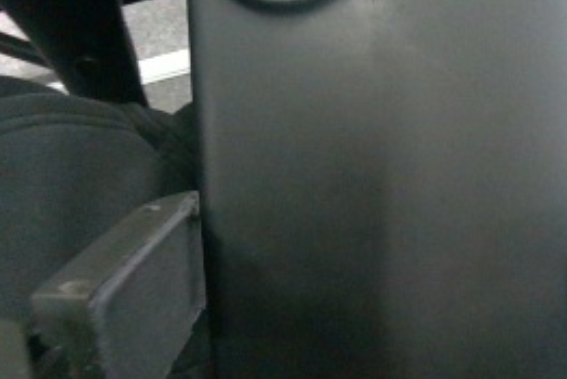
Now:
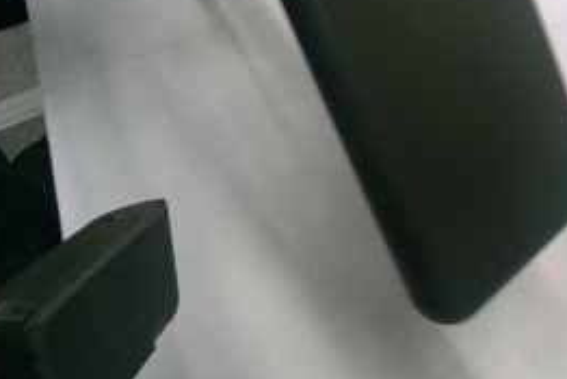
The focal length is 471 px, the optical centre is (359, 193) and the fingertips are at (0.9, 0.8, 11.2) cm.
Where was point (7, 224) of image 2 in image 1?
[166, 170]
